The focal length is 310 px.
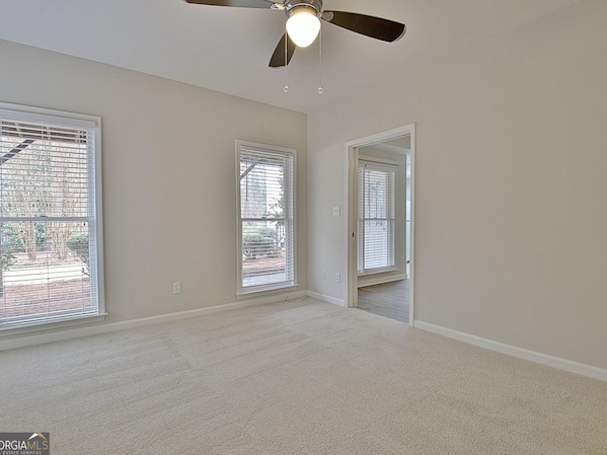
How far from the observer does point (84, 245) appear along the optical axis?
123 inches

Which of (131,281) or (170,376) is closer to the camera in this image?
(170,376)

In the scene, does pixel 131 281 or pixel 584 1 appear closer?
pixel 584 1

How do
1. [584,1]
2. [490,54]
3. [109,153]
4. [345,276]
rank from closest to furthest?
1. [584,1]
2. [490,54]
3. [109,153]
4. [345,276]

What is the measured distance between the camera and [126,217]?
10.8 feet

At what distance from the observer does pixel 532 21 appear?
247 cm

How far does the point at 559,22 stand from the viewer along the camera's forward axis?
92.4 inches

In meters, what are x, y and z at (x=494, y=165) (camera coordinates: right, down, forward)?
(1.67, -0.54, 2.72)

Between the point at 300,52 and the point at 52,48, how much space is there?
7.47ft

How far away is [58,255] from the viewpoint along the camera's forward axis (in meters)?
3.00

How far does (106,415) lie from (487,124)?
11.7 ft

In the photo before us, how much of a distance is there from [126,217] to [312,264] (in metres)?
2.52

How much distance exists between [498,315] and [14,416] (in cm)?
353

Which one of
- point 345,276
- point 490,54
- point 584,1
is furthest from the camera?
point 345,276

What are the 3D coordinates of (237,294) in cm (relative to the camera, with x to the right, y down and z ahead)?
(-85, 87, 407)

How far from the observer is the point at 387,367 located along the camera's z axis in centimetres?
244

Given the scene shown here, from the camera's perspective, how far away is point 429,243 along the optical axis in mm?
3223

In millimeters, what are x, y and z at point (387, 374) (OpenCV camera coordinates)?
(629, 1097, 2322)

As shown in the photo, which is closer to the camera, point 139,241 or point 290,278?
point 139,241

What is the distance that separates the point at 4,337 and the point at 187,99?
2.93 m

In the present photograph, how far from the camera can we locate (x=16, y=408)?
6.32 ft

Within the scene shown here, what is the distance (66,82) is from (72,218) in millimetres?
1303

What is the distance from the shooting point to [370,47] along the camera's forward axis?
2837 mm
